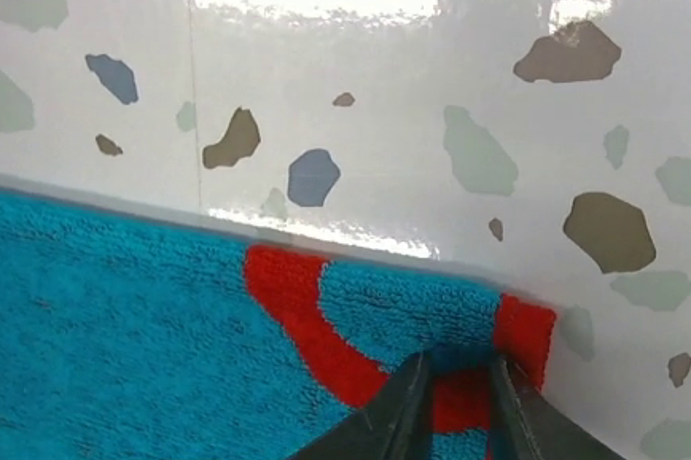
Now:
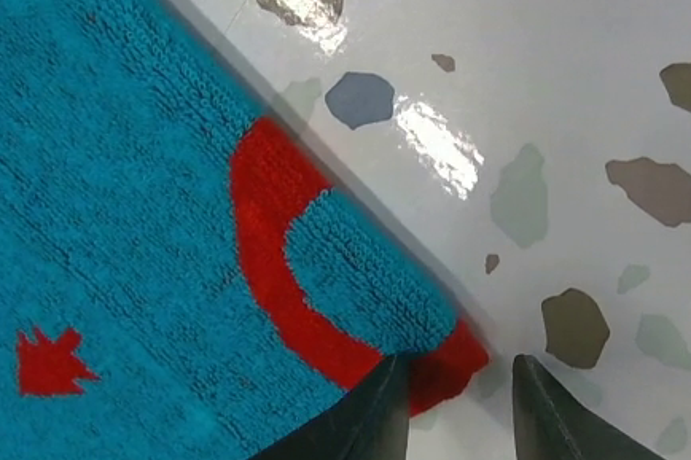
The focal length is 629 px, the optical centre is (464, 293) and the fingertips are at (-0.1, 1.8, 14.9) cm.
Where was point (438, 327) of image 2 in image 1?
[483, 309]
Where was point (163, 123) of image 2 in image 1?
[196, 298]
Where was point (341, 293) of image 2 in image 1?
[398, 335]
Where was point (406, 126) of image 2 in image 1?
[354, 170]
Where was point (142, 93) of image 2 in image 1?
[170, 287]
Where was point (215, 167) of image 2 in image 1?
[247, 304]
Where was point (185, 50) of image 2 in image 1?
[173, 236]
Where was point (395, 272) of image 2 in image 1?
[418, 288]
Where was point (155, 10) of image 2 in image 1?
[144, 226]
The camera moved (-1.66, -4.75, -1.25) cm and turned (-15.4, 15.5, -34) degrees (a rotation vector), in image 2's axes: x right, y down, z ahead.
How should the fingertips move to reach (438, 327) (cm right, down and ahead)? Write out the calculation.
Match in image 1: (483, 309)
Lens distortion: small
Without the rotation = (483, 309) rotated by (15.4, -15.5, 34) degrees = (356, 101)
Parallax in y = 101 - 327 = -226 px
Pixels from centre = 101 - 293 = -192 px
Depth = (focal length · move down - pixels from centre · move ahead) / parallax = (629 · (-4.75) - (-192) · (-1.25)) / (-226) = (-2987.75 - 240) / (-226) = -3227.75 / (-226) = 14.3 cm
Right of the camera = (x - centre x) · depth / focal length = (438 - 464) · 14.3 / 629 = -0.6 cm
Down from the camera = (y - centre y) · depth / focal length = (327 - 293) · 14.3 / 629 = 0.8 cm
Offset = (right, down, depth) - fingertips = (-0.6, 0.8, 14.3) - (-0.1, 1.8, 14.9) = (-0.5, -1.0, -0.6) cm
Would the fingertips close on that exact spot? maybe
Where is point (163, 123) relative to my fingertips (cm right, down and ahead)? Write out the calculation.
Match in image 1: (196, 298)
Lens distortion: small
Without the rotation = (196, 298) rotated by (15.4, -15.5, 34) degrees = (55, -132)
Parallax in y = -132 - 123 = -255 px
Pixels from centre = -132 - 293 = -425 px
Depth = (focal length · move down - pixels from centre · move ahead) / parallax = (629 · (-4.75) - (-425) · (-1.25)) / (-255) = (-2987.75 - 531.25) / (-255) = -3519 / (-255) = 13.8 cm
Right of the camera = (x - centre x) · depth / focal length = (163 - 464) · 13.8 / 629 = -6.6 cm
Down from the camera = (y - centre y) · depth / focal length = (123 - 293) · 13.8 / 629 = -3.7 cm
Offset = (right, down, depth) - fingertips = (-6.6, -3.7, 13.8) - (-0.1, 1.8, 14.9) = (-6.5, -5.5, -1.1) cm
Would the fingertips close on that exact spot? no
